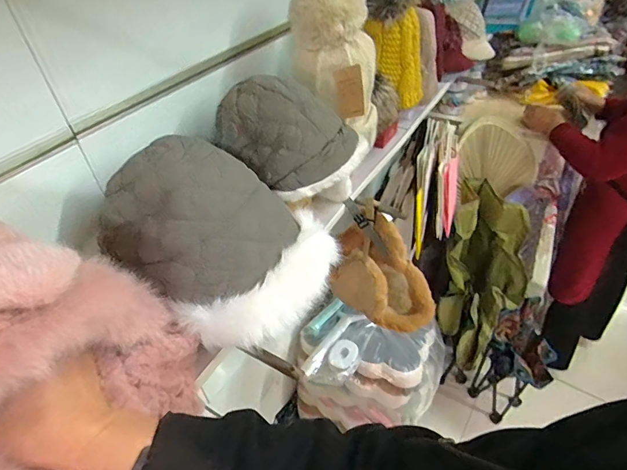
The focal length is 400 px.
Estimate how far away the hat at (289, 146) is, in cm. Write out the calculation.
Edges: (226, 92), (350, 193)
Actual span ≈ 22.3 cm
Span in pixels = sqrt((350 - 226)^2 + (193 - 92)^2) = 160 px
Distance from the camera = focal length * actual span / span in pixels = 400 * 22.3 / 160 = 55.8 cm
